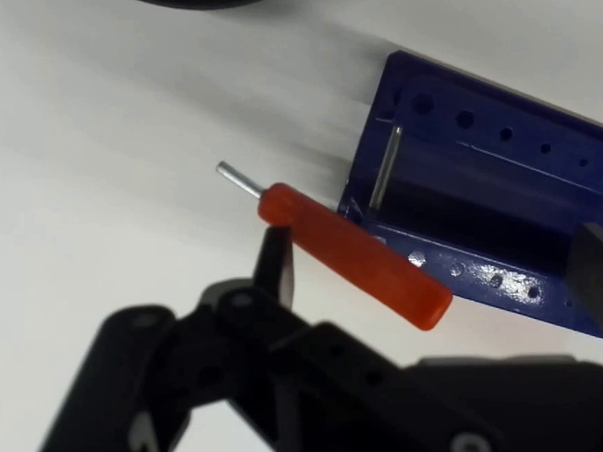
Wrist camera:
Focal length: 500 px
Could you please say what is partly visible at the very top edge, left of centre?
A curved black object
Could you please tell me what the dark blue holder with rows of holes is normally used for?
Holding small tools
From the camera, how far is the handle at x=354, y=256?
182 millimetres
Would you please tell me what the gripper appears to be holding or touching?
A red-handled tool with a metal shaft
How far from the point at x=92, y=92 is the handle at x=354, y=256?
246 millimetres
